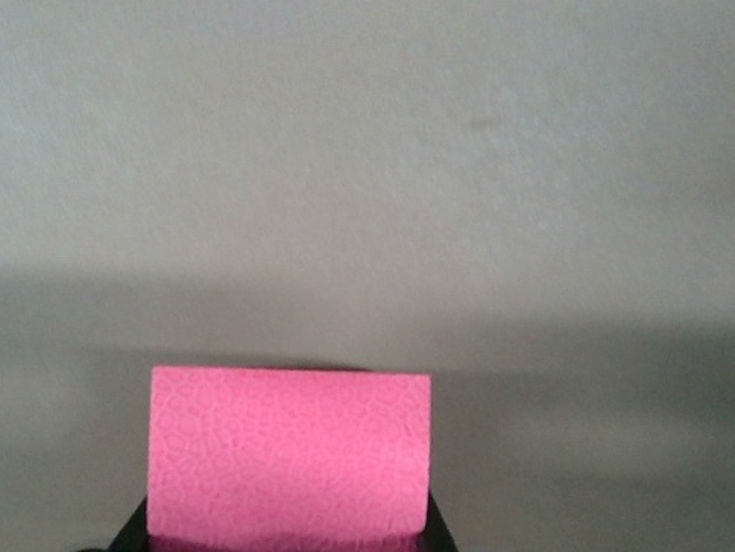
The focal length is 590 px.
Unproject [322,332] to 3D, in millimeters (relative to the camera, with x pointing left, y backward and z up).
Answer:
(15, -197, -19)

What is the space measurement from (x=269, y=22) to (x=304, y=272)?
0.081 meters

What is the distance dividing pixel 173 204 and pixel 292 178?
0.040 m

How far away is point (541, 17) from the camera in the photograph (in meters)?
0.196

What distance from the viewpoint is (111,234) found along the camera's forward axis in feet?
0.622

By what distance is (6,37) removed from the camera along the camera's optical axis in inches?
7.19

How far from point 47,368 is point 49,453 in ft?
0.099

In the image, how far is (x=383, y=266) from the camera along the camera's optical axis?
0.198m

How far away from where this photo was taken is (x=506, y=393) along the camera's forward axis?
8.02 inches

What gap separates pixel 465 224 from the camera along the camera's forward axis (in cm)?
19.9

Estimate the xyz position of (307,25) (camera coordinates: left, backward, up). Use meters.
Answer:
(0.019, -0.190, 0.080)

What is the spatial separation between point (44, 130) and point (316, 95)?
89 millimetres

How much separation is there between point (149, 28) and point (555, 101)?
13.3cm

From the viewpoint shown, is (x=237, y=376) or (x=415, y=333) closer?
(x=237, y=376)

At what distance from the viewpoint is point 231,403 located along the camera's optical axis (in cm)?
12.2

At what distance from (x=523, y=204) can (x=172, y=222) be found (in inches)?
4.57

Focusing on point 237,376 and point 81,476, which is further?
point 81,476

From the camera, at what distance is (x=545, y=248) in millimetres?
201

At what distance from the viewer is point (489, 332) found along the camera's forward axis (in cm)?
20.2

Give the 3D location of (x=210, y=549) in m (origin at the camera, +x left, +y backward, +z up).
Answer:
(0.033, -0.118, -0.057)
